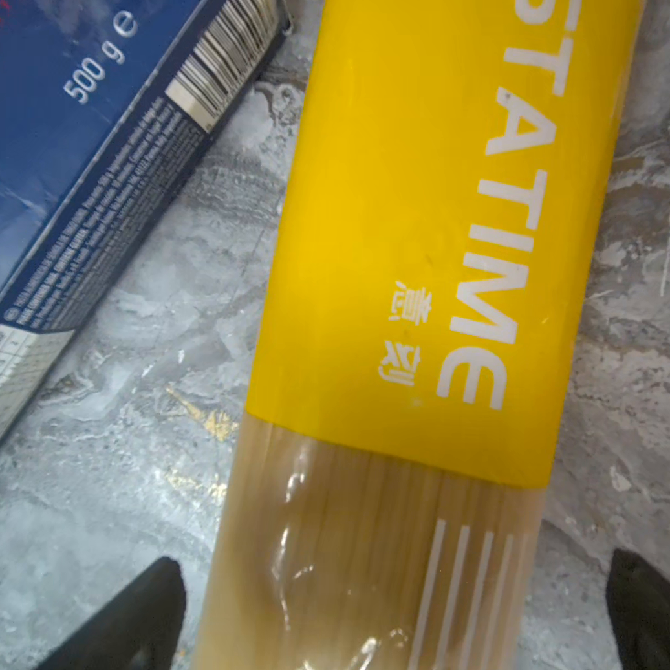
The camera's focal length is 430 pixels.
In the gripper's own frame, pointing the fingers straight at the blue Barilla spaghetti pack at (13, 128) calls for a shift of 0.091 meters left and 0.083 meters up.
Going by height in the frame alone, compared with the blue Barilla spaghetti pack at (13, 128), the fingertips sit lower.
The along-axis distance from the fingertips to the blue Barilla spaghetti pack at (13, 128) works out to 0.048 meters.
